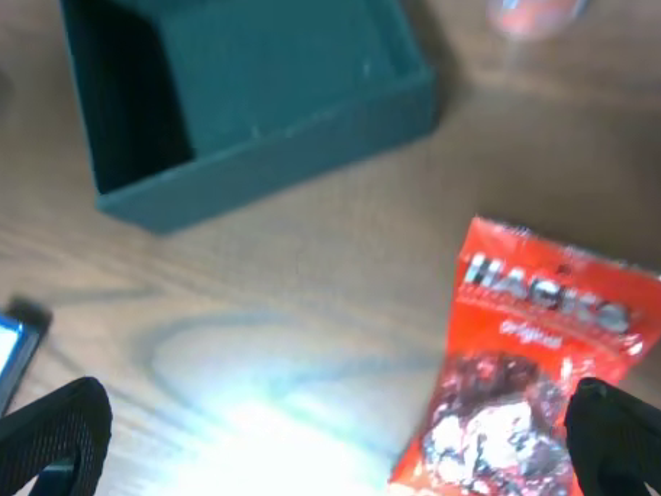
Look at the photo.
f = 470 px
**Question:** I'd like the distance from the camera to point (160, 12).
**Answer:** 14.5 inches

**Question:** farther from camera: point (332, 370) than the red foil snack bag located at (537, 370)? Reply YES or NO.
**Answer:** YES

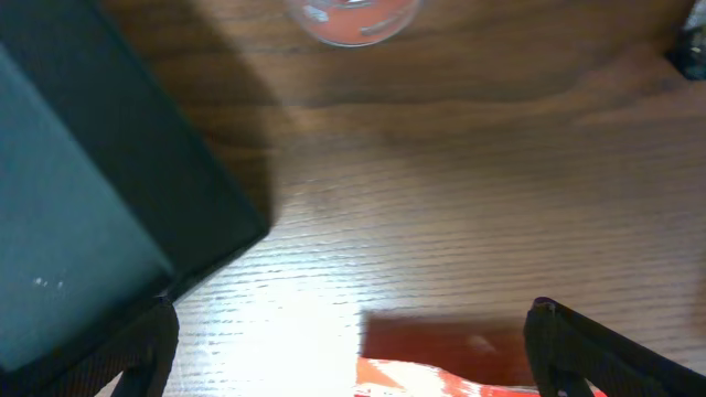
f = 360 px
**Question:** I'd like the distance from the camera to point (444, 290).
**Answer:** 6.9 inches

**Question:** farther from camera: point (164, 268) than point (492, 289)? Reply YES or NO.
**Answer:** NO

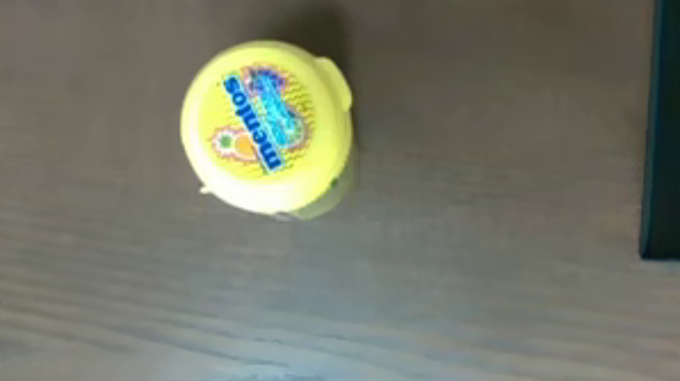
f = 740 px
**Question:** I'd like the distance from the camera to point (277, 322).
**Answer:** 13.0 inches

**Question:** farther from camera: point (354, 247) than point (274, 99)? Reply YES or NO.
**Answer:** YES

